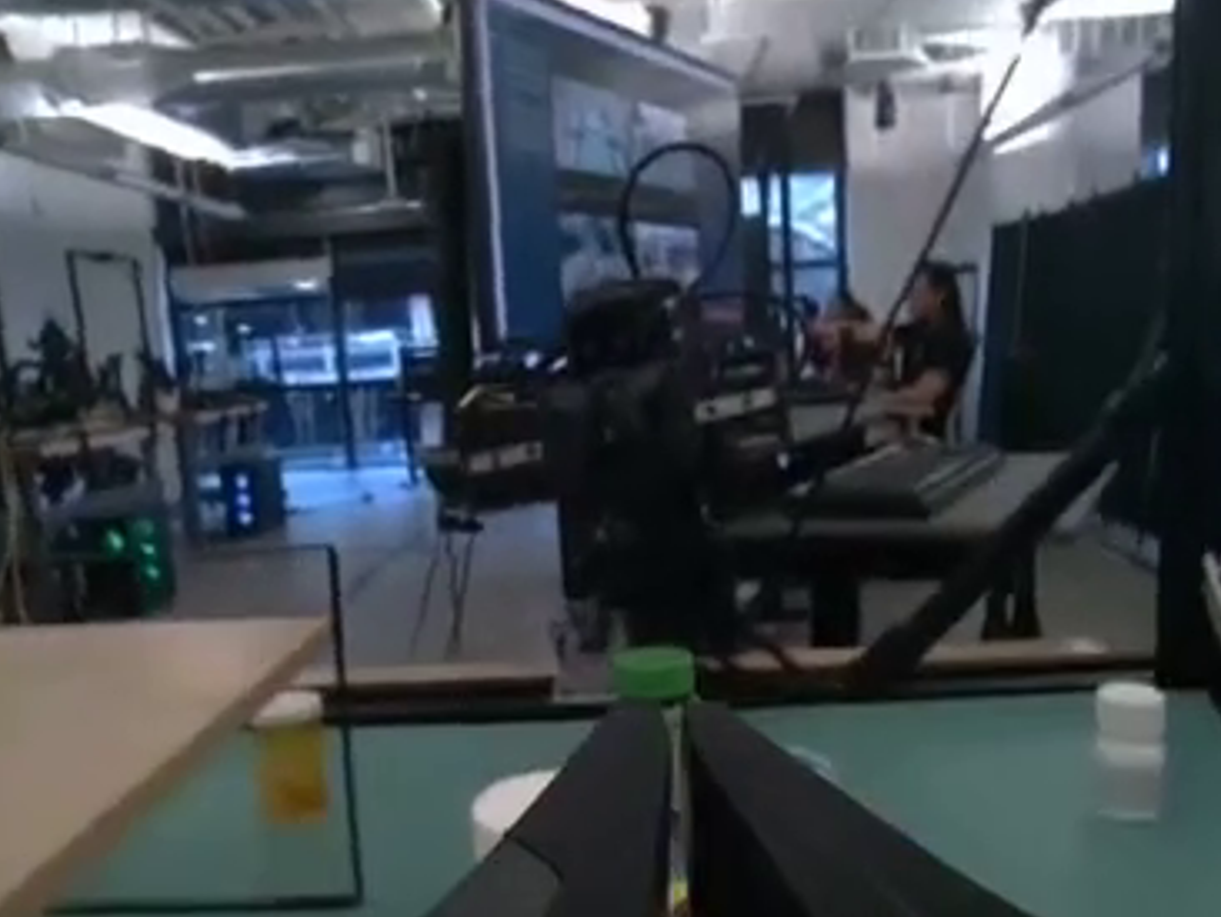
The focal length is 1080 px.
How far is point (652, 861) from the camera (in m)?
0.072
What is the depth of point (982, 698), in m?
0.754
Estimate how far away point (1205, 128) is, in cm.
68.0
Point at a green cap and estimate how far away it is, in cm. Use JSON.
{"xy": [652, 671], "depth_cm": 57.6}
